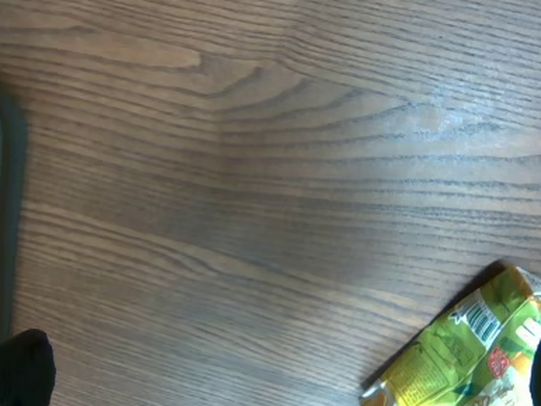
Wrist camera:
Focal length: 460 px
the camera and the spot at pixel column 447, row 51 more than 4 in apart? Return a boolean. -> true
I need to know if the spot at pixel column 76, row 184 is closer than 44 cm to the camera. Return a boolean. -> true
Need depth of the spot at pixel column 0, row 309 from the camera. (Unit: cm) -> 32.8
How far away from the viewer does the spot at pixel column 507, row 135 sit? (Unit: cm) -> 27.1
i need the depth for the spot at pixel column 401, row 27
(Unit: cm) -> 27.2
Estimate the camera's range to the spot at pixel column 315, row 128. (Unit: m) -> 0.287
